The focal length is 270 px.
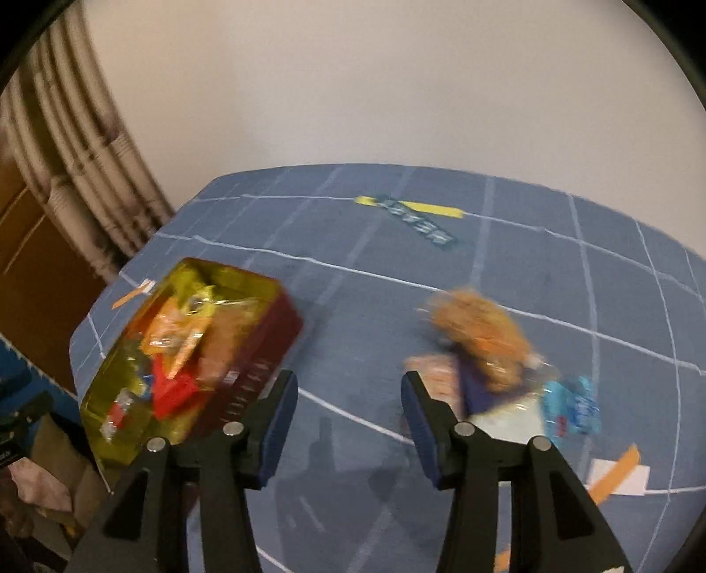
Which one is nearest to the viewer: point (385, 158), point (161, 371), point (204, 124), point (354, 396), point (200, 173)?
point (354, 396)

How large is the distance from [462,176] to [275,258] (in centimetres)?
28.4

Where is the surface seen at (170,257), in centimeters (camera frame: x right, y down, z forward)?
(-31.1, -8.4, 39.7)

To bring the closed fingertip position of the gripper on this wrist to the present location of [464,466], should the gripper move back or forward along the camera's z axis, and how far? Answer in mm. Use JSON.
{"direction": "back", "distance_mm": 70}

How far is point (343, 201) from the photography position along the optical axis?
0.353 m

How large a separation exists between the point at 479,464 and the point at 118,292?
59.6cm

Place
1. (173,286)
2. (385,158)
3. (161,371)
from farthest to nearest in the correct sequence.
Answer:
(385,158) > (173,286) > (161,371)

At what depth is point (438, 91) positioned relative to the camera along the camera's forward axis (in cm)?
26.4

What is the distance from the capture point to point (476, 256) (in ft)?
0.788

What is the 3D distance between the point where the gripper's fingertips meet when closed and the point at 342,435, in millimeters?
66

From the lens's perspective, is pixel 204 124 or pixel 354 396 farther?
pixel 204 124

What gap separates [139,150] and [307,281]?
1040 mm

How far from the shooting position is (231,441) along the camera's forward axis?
0.068 metres

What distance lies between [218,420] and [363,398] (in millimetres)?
104

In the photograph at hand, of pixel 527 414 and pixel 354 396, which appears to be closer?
pixel 527 414

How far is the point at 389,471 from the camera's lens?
14.7 centimetres

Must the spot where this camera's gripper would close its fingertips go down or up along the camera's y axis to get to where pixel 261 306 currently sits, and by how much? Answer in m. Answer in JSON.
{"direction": "up", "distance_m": 0.036}

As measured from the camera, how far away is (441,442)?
69 mm

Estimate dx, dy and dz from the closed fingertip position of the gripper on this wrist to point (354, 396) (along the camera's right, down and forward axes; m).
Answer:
(0.004, 0.028, 0.057)

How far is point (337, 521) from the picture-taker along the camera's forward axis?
0.132 m

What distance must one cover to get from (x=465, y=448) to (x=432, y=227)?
0.839ft

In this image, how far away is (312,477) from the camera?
15.4cm

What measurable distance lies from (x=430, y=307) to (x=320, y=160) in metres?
0.381

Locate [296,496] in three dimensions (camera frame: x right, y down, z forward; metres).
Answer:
(-0.035, 0.128, 0.147)

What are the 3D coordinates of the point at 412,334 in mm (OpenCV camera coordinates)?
(50, 23, 207)

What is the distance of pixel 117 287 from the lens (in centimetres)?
40.4
